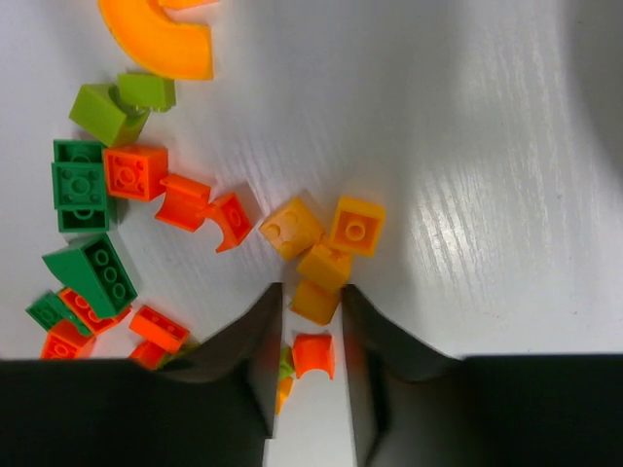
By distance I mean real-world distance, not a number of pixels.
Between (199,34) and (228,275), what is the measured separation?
87mm

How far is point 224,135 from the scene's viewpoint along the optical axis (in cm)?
13.2

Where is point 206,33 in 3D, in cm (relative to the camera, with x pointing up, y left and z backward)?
(6.3, 3.4, -11.7)

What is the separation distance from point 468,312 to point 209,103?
0.121m

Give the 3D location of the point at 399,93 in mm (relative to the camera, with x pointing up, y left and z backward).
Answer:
(45, -25, -119)

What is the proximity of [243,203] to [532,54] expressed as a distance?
0.103m

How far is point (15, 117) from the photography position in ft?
0.463

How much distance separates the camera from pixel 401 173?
5.06 inches

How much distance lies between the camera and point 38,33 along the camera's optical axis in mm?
128

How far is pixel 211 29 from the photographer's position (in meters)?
0.119

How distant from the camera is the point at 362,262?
0.144 m

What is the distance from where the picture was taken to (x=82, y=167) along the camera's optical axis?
13.0 centimetres

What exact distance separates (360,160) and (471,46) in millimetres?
46

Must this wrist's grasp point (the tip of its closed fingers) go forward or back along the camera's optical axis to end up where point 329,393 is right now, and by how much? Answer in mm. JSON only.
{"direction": "forward", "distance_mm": 25}

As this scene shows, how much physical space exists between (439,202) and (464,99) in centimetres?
3.4

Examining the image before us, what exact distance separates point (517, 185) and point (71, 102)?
157 mm

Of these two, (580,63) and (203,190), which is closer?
(580,63)

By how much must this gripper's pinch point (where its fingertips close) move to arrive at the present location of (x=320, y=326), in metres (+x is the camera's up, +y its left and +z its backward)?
(-0.015, -0.004, -0.010)

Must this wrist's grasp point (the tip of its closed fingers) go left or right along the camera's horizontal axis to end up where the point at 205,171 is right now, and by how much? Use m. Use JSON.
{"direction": "left", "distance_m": 0.038}

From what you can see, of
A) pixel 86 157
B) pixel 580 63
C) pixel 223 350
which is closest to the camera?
pixel 223 350

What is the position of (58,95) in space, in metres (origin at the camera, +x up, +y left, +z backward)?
(0.051, 0.093, -0.135)

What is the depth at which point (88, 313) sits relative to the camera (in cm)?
16.6

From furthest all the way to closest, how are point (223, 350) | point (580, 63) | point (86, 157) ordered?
point (86, 157) → point (580, 63) → point (223, 350)

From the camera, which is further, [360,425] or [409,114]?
[409,114]

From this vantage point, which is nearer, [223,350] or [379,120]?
[223,350]

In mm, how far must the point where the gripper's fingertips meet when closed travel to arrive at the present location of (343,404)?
62

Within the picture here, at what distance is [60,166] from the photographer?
128mm
